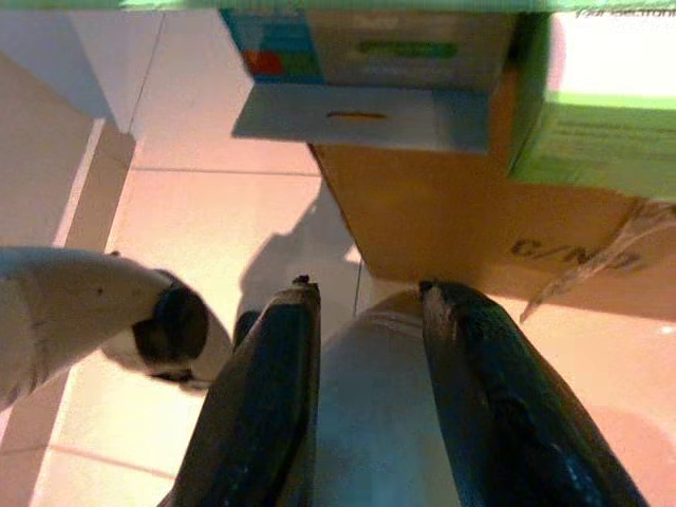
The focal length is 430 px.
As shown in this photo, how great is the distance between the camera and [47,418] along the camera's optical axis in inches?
29.19

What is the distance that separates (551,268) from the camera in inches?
17.43

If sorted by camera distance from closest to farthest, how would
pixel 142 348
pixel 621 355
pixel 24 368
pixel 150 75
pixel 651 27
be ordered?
pixel 651 27 < pixel 24 368 < pixel 142 348 < pixel 621 355 < pixel 150 75

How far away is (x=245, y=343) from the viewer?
0.072 meters

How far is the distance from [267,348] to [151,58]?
1038mm

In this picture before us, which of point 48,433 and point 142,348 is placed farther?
point 48,433

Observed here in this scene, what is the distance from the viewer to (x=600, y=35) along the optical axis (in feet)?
0.431

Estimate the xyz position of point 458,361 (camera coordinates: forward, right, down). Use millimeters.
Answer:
(72, 20, 18)

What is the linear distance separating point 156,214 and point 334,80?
70.0 centimetres

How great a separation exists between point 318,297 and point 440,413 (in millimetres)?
36

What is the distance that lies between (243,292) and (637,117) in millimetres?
658

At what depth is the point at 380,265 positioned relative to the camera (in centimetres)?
58.4

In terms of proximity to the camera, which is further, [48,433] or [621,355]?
[48,433]

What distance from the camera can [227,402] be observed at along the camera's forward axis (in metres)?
0.062

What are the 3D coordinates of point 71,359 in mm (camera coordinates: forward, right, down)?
(272, -180, 68)

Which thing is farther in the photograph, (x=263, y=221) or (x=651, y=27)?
(x=263, y=221)

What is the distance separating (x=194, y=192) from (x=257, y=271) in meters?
0.215

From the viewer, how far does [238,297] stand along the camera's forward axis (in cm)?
72.4

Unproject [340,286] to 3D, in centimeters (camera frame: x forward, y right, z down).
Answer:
(68.8, -0.3, 5.1)

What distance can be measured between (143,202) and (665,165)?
2.801 feet

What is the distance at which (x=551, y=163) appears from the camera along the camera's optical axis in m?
0.166

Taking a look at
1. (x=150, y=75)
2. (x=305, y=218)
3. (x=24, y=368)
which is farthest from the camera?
(x=150, y=75)

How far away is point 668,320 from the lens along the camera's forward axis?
1.885 ft
